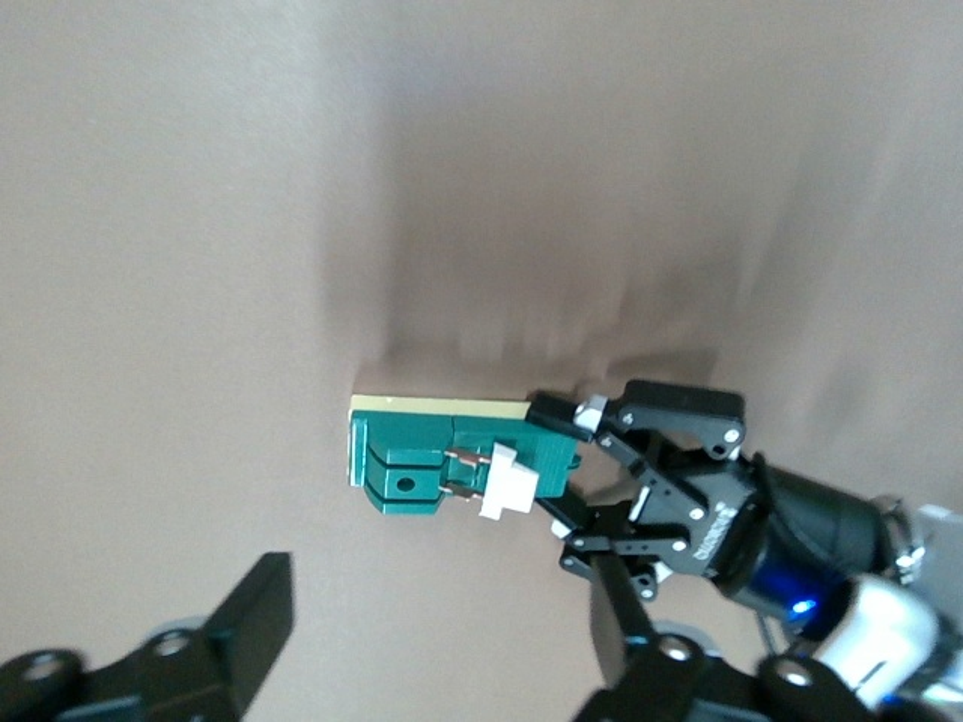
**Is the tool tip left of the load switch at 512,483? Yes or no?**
yes

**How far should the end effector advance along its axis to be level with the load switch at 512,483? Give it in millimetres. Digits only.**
126

